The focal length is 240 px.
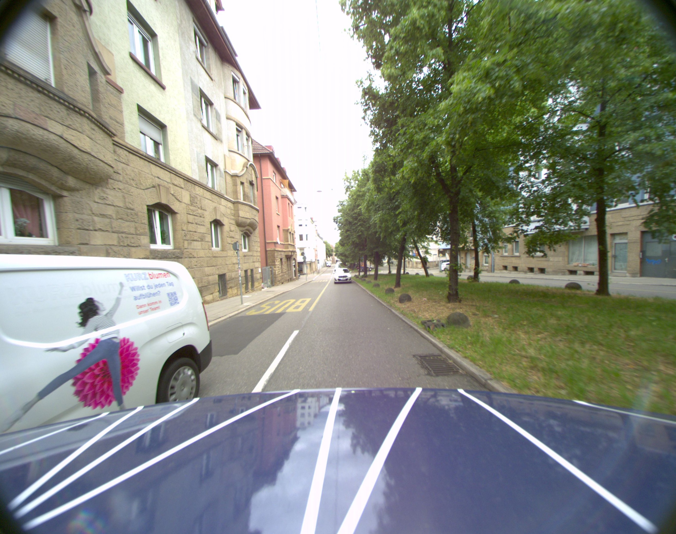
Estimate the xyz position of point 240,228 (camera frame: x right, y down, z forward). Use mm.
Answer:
(-6557, -2767, 15769)

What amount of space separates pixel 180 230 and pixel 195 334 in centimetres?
863

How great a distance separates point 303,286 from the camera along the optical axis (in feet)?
80.8

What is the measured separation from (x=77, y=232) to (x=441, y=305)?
10361 mm

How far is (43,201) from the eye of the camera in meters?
5.46

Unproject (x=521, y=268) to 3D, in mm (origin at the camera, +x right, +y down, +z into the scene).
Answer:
(18383, -137, 23976)

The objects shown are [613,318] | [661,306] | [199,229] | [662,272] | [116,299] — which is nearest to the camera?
[116,299]

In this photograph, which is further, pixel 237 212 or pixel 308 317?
pixel 237 212

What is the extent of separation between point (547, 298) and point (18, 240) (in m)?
14.3

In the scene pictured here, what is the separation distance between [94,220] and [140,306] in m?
6.25

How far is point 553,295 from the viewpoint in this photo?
27.8 ft

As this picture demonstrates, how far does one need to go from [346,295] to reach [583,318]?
10716 mm

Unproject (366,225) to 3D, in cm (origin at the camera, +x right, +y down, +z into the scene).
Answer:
(228, -367, 1994)

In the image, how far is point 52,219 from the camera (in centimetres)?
557

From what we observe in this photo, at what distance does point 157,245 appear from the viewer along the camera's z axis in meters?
8.95

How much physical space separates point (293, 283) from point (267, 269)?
250 inches

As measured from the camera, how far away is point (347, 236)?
792 inches

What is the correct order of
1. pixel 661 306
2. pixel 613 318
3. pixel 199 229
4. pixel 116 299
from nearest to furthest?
pixel 116 299, pixel 613 318, pixel 661 306, pixel 199 229

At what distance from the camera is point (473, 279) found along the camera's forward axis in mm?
14461

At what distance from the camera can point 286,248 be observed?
96.0 feet

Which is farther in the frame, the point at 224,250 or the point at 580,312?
the point at 224,250

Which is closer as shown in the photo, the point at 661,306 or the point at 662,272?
the point at 661,306

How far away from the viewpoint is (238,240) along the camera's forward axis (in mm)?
15520
